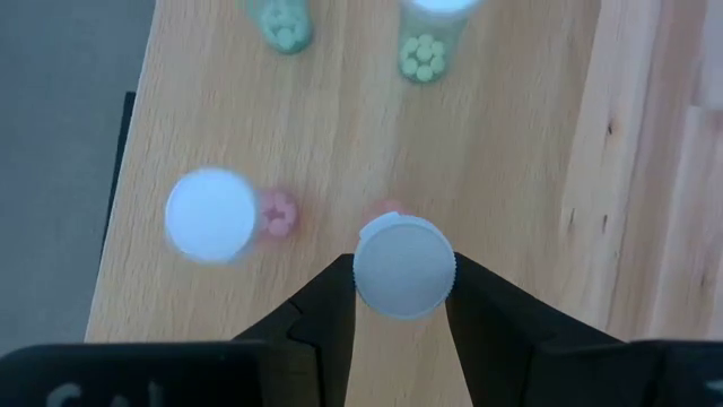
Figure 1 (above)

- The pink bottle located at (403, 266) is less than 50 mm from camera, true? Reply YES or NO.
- NO.
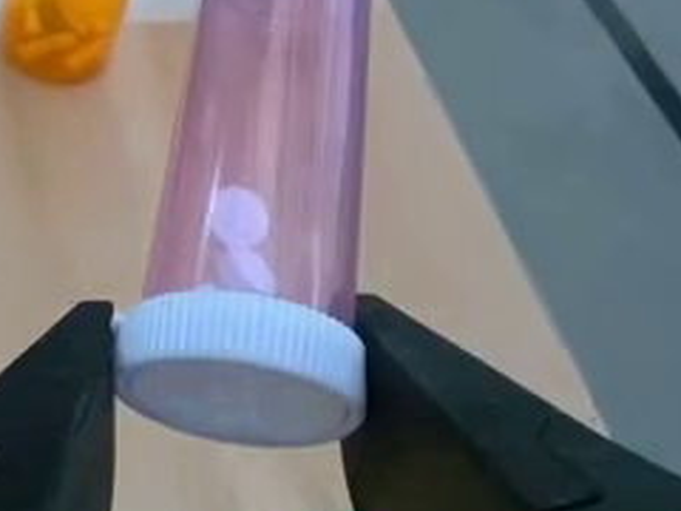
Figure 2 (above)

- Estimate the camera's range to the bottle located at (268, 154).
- Estimated at 104 mm.
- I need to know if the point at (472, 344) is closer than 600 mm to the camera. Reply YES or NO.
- YES.
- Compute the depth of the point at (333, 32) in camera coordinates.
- 115 mm from the camera.
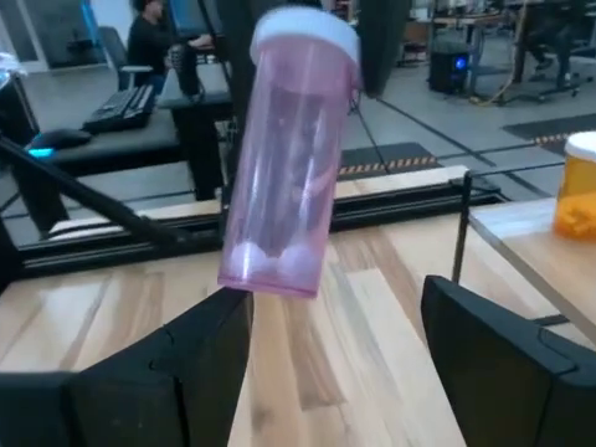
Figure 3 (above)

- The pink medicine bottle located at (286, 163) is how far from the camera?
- The pink medicine bottle located at (286, 163) sits about 88 mm away.
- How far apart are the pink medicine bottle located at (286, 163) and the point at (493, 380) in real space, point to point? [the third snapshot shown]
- They're about 59 mm apart.
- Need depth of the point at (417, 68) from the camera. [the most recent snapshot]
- About 5468 mm from the camera.
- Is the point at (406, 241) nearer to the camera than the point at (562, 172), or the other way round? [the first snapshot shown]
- Closer: the point at (406, 241)
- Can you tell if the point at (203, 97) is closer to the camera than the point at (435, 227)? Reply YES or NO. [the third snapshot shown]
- NO.
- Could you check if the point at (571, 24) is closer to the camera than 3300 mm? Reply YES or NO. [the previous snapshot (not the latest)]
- YES.
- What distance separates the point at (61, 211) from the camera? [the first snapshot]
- I'd say 1165 mm.
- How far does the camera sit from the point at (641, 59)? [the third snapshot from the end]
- The point at (641, 59) sits about 296 mm away.
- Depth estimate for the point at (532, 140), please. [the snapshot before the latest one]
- Looks like 1821 mm.
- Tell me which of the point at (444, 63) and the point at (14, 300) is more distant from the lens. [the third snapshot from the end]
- The point at (14, 300), by depth.
